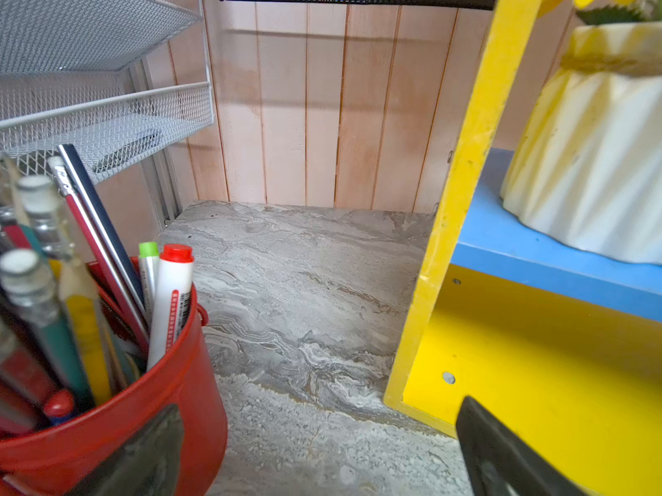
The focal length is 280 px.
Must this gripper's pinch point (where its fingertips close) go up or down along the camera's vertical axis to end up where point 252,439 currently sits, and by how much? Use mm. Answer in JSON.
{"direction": "down", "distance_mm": 72}

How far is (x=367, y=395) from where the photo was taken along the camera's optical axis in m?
0.219

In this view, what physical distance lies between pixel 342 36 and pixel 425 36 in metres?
0.107

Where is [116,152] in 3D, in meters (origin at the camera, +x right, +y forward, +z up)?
(-0.188, 0.237, 0.078)

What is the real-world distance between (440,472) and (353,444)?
0.057m

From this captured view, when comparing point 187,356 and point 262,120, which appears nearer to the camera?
point 187,356

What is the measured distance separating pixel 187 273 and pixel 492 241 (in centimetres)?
14.5

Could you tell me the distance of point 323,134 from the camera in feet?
1.416

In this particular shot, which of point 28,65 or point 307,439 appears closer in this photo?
point 307,439

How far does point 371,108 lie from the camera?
414mm

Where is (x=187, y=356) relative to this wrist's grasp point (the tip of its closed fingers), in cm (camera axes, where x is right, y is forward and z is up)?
(-6.0, 2.6, 0.7)

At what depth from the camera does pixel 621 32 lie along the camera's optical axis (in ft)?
0.353

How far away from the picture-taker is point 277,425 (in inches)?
7.73

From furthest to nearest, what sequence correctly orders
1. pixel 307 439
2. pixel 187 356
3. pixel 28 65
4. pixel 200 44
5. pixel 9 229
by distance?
pixel 200 44 > pixel 28 65 > pixel 307 439 > pixel 187 356 > pixel 9 229

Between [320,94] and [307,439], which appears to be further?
[320,94]

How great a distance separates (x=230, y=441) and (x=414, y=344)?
0.457ft

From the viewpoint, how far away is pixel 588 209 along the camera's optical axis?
127 mm

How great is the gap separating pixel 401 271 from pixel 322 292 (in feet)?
0.349

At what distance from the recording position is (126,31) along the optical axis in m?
0.259

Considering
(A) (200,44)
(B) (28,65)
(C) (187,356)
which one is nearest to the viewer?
(C) (187,356)

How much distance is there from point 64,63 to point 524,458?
1.325ft

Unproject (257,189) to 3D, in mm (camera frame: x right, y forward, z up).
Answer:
(-129, 476, 94)

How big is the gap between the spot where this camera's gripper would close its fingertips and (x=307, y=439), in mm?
121

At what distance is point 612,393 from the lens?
0.224m

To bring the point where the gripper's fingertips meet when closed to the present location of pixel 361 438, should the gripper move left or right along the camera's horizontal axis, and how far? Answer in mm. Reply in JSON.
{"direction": "right", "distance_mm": 25}

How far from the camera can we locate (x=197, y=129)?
1.121 ft

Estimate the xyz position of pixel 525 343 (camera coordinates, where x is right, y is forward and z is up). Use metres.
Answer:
(0.174, 0.256, -0.081)
